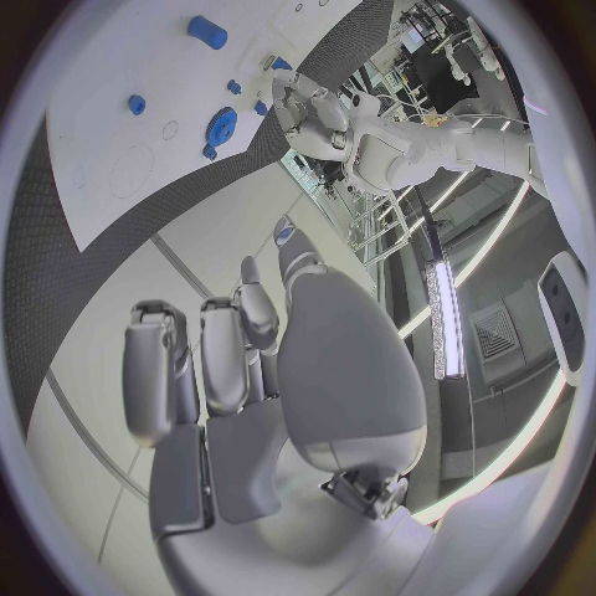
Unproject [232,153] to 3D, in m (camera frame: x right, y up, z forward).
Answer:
(-0.144, 0.281, 0.335)

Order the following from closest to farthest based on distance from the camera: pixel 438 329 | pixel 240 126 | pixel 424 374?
pixel 240 126 < pixel 438 329 < pixel 424 374

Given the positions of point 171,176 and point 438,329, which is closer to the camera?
point 171,176

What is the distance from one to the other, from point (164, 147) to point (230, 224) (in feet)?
2.908

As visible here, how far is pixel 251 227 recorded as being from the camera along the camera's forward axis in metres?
1.086

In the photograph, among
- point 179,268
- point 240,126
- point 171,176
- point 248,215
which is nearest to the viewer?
point 171,176

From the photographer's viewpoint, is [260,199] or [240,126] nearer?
[240,126]

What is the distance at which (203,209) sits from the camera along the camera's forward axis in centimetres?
86.8

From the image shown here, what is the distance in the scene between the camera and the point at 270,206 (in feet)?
3.847

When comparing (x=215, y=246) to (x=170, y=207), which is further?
(x=215, y=246)

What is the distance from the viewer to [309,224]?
1.325m

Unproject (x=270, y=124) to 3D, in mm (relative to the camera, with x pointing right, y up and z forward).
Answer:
(-60, 377, 361)

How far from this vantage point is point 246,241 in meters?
1.053

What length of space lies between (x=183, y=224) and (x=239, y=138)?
68.9 centimetres

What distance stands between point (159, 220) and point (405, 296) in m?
3.244

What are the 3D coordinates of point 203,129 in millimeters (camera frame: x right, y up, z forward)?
(-141, 214, 192)

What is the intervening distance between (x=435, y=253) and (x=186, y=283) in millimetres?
1179

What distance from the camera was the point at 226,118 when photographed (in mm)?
202

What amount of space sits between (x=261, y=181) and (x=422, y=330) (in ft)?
8.415

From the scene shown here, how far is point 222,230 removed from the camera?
3.120 ft

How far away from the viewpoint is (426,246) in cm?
252.1

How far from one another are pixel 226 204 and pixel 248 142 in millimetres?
704

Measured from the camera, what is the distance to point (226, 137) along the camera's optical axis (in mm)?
230
